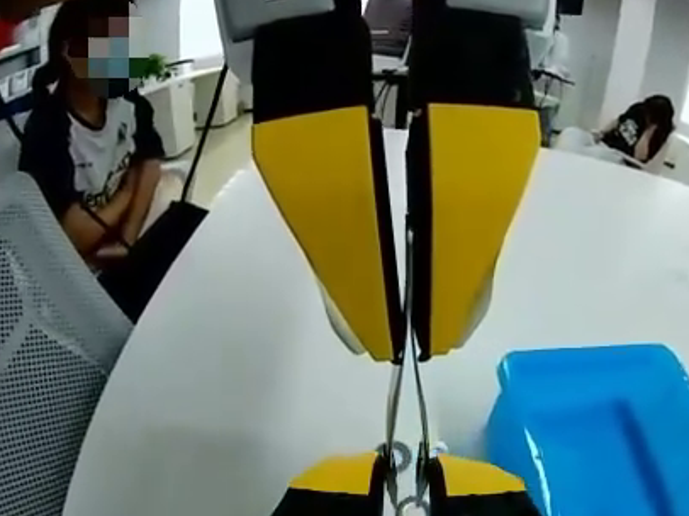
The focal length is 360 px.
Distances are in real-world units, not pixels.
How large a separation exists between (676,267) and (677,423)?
0.305 meters

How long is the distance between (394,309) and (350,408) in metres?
0.145

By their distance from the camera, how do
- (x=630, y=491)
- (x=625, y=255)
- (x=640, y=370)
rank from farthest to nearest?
(x=625, y=255)
(x=640, y=370)
(x=630, y=491)

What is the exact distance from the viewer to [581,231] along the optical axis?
0.362m

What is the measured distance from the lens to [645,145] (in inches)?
59.13

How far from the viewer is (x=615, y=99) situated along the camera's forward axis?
3.004 meters

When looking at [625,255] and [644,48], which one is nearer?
[625,255]

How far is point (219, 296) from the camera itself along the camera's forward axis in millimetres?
274

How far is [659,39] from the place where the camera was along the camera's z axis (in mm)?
2241

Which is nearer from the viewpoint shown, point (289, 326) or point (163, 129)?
point (289, 326)

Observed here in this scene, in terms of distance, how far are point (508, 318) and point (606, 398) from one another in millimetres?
97

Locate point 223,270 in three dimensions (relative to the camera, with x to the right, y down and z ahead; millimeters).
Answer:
(-107, 9, 303)

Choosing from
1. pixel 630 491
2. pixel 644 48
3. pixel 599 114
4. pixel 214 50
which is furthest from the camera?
pixel 214 50

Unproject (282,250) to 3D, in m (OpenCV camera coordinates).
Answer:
(-0.057, -0.008, 0.326)

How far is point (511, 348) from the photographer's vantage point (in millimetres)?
221

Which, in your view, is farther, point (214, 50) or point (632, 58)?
point (214, 50)

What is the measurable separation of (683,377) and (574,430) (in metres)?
0.075

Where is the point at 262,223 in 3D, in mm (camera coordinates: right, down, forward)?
(-87, -37, 371)

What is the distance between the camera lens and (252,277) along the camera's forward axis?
0.293m

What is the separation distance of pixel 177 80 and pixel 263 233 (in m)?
3.318

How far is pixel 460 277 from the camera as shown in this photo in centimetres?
6.0

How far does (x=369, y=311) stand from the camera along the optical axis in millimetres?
64

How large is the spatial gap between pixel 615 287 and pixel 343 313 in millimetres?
331
